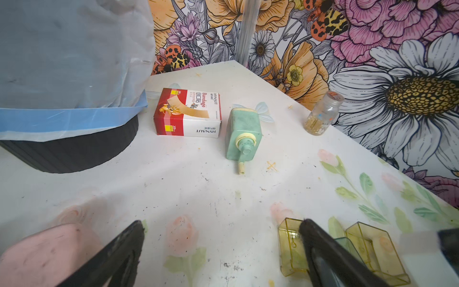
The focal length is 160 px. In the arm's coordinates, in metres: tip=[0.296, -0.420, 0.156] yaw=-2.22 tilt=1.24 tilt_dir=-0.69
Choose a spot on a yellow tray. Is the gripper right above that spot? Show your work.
Yellow tray: pixel (290, 248)
Spot straight below the gripper: (209, 270)
Gap right in the picture ≈ 0.115 m
Gap up in the picture ≈ 0.025 m
Picture right, in the arm's axes = (cos(yaw), sin(yaw)) = (cos(-2.22), sin(-2.22)) = (-0.605, -0.797)
Picture up, in the arm's axes = (-sin(yaw), cos(yaw)) = (0.797, -0.605)
Move = gap right × picture right + gap up × picture up = 0.115 × (-0.605, -0.797) + 0.025 × (0.797, -0.605) = (-0.050, -0.107) m
New position = tip + move = (0.296, -0.420) + (-0.050, -0.107) = (0.246, -0.527) m
Length of the move = √((-0.050)² + (-0.107)²) = 0.118 m
Lined up (within 0.02 m)? 0.118 ≥ 0.02, so no
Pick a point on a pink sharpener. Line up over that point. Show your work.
Pink sharpener: pixel (45, 248)
Spot straight below the gripper: (209, 270)
Gap right in the picture ≈ -0.141 m
Gap up in the picture ≈ 0.002 m
Picture right, in the arm's axes = (cos(yaw), sin(yaw)) = (cos(-2.22), sin(-2.22)) = (-0.605, -0.797)
Picture up, in the arm's axes = (-sin(yaw), cos(yaw)) = (0.797, -0.605)
Move = gap right × picture right + gap up × picture up = -0.141 × (-0.605, -0.797) + 0.002 × (0.797, -0.605) = (0.087, 0.111) m
New position = tip + move = (0.296, -0.420) + (0.087, 0.111) = (0.383, -0.309) m
Length of the move = √(0.087² + 0.111²) = 0.141 m
Lined up already (within 0.02 m)? 0.141 ≥ 0.02, so no
